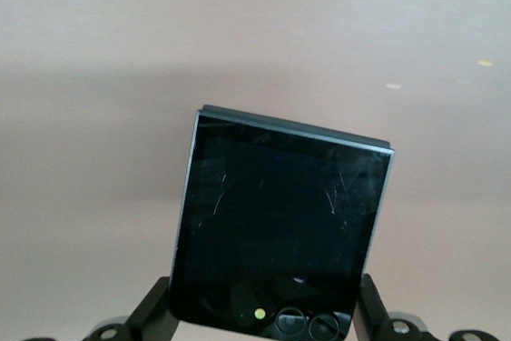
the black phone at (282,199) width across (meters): 0.071
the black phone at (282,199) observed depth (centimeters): 12.8
